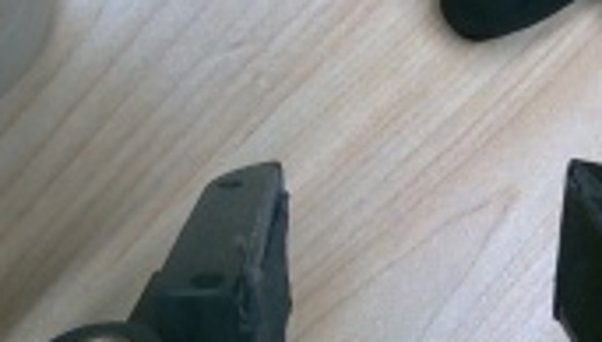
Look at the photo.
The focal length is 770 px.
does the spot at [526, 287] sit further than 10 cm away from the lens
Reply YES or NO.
YES.
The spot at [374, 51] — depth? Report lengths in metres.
Around 0.172 m.
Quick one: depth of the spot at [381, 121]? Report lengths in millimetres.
Around 169 mm.
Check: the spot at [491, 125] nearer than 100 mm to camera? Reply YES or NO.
NO.
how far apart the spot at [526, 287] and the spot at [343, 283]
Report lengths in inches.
Around 1.6 in.
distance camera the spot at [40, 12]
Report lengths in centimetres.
Around 15.2 cm.
